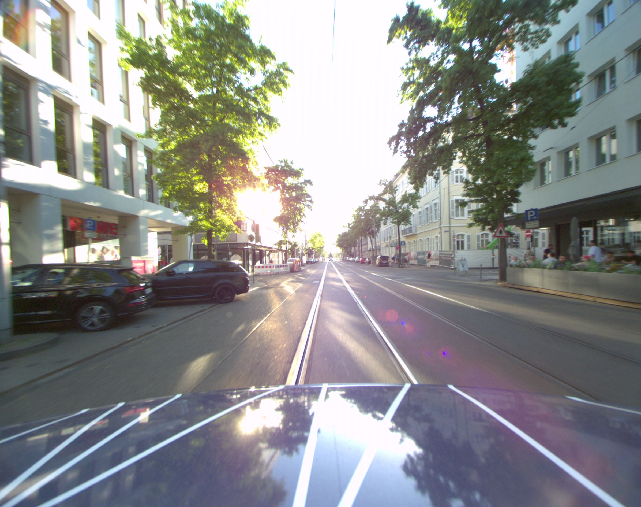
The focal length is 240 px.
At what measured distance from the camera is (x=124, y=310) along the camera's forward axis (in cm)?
620

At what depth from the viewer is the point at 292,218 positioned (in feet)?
96.2

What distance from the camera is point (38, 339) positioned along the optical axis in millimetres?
5879

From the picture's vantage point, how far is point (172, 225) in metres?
14.6

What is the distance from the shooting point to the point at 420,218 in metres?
36.1

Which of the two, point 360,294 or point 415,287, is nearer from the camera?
point 360,294

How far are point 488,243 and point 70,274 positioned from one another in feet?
105

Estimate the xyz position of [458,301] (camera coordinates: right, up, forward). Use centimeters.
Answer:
(496, -171, 853)

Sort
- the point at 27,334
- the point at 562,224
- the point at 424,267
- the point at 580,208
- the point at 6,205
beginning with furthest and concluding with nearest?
the point at 424,267 > the point at 562,224 > the point at 580,208 > the point at 6,205 > the point at 27,334

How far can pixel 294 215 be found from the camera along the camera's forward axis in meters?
29.1

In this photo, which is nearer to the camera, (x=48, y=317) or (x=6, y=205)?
(x=48, y=317)

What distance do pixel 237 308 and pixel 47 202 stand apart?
701 centimetres

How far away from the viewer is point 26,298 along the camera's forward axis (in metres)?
5.55

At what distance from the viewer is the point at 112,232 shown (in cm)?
1120

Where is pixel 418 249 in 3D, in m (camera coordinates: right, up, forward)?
(14.87, 0.62, 36.35)

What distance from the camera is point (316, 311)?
7.82 meters

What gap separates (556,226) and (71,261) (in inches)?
1047

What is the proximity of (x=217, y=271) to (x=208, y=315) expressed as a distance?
76.3 inches

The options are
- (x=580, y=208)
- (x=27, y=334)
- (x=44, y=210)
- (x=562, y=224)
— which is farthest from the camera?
(x=562, y=224)

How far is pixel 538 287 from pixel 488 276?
7.70 metres

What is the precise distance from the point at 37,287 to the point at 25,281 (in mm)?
1782

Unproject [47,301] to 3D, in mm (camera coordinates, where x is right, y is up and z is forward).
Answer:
(-6199, -1093, 5667)

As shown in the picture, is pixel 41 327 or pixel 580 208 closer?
pixel 41 327
